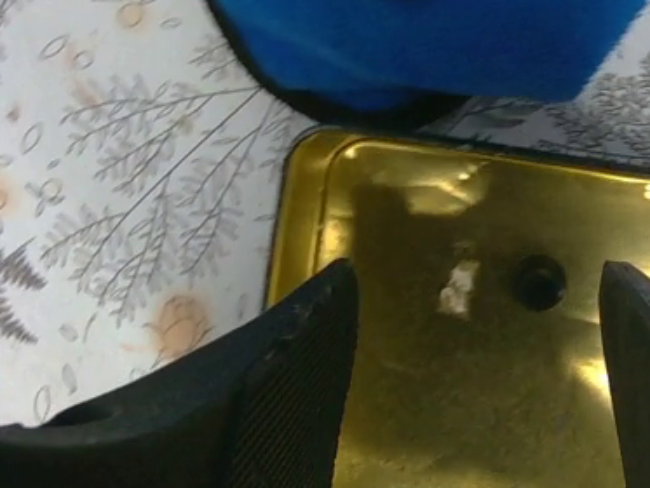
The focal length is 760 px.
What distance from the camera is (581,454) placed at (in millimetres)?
234

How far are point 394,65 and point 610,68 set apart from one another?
9.0 centimetres

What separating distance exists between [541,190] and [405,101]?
52 millimetres

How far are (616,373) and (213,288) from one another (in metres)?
0.162

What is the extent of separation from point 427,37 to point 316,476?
0.322 ft

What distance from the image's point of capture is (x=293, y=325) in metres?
0.111

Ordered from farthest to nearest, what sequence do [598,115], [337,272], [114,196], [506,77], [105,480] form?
1. [114,196]
2. [598,115]
3. [506,77]
4. [337,272]
5. [105,480]

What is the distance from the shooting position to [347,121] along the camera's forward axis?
0.811 feet

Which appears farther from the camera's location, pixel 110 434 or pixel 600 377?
pixel 600 377

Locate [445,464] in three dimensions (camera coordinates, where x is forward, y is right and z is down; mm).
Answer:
(245, 39, 71)

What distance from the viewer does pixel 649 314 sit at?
104mm

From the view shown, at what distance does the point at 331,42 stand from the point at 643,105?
0.350 ft

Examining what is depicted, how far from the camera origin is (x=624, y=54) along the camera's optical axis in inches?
8.88

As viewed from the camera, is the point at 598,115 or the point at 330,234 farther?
the point at 330,234

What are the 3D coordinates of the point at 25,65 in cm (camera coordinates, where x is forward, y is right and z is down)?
(27.8, -10.0, -6.2)

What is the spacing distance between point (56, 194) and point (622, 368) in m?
0.213

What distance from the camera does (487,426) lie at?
0.790ft

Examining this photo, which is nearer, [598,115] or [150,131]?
[598,115]

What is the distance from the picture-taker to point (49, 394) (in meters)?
0.282

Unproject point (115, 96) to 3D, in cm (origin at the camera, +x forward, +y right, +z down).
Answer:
(27.1, -6.8, -5.0)

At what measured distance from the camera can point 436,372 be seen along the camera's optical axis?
0.799ft

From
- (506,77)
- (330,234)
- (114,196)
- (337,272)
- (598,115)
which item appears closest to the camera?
(337,272)

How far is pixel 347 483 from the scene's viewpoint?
25.3 centimetres
